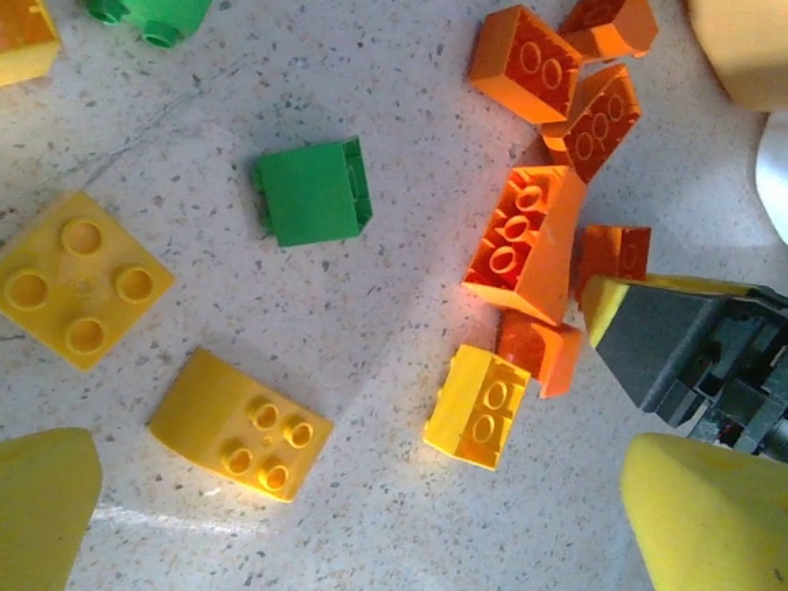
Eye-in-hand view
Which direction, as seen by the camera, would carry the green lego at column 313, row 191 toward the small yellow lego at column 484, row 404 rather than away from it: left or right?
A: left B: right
B
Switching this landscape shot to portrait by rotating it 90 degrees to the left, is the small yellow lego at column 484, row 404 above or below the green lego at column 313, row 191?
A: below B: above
B
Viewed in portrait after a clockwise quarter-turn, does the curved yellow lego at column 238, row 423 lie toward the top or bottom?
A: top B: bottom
A
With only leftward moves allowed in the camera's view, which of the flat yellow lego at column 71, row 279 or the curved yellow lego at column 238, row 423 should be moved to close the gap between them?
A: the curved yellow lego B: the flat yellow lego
A
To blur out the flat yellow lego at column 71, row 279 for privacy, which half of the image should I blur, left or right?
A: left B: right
A
